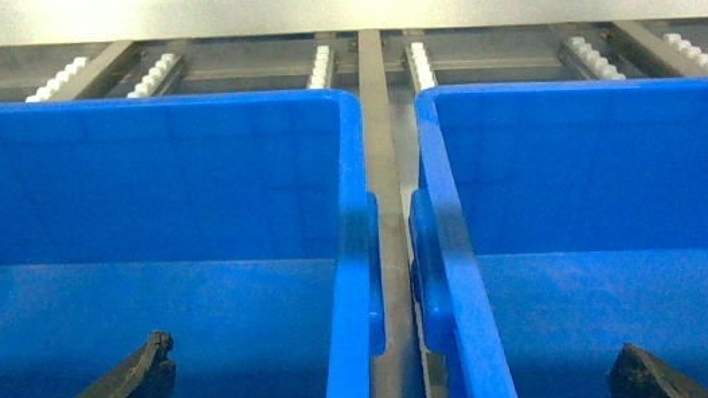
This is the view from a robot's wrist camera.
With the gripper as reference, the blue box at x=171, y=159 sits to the left.
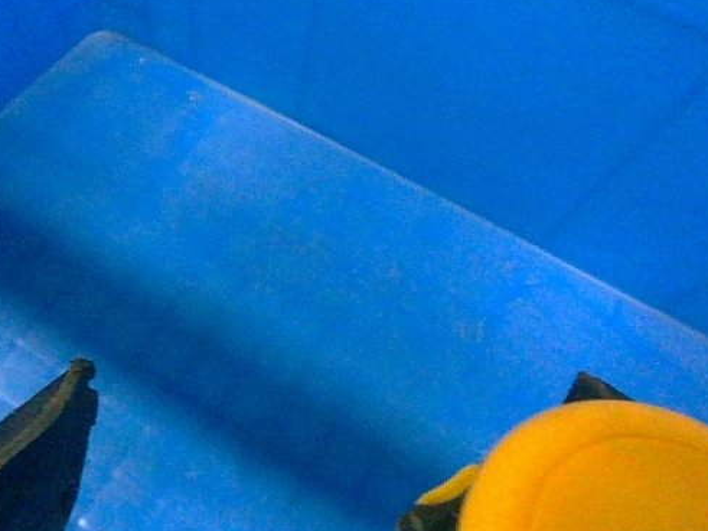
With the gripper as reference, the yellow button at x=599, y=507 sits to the right.
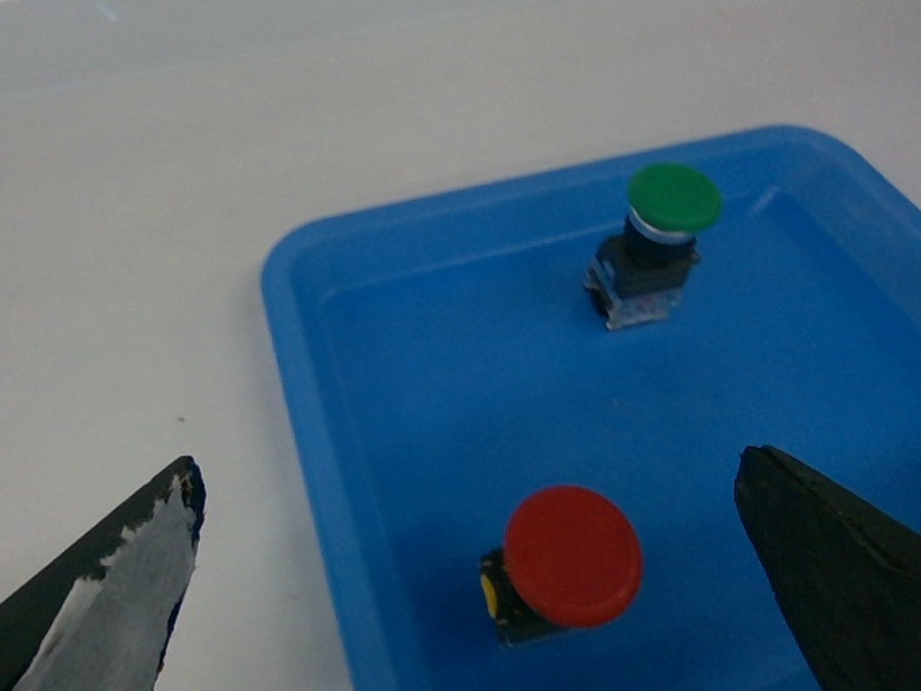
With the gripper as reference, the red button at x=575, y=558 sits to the right.
